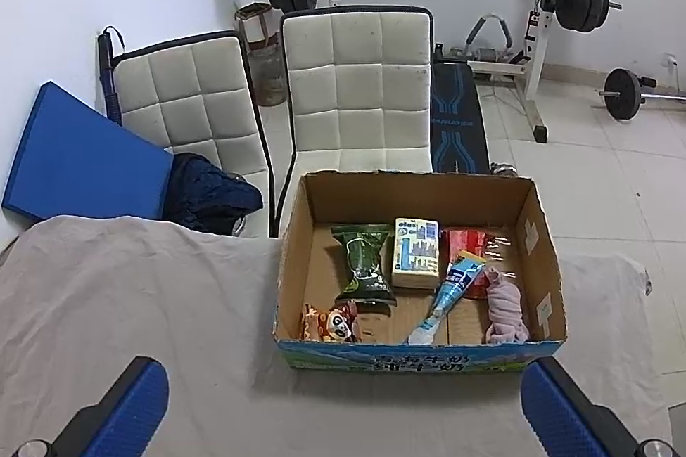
To move the view from the red packet at (468, 242) over to the small panda-print pack at (331, 323), should the frame pan left or right?
[A] left [B] right
A
To push the blue tube off the farther of the photo's left and right edges, which side of it do I poke, left or right?
[A] right [B] left
A
From the camera's view, which side of the small panda-print pack at (331, 323) faces away from the red packet at (468, 242), left or right, so a sideways reach there won't hit the red packet at (468, 242)?
[A] right [B] left
B
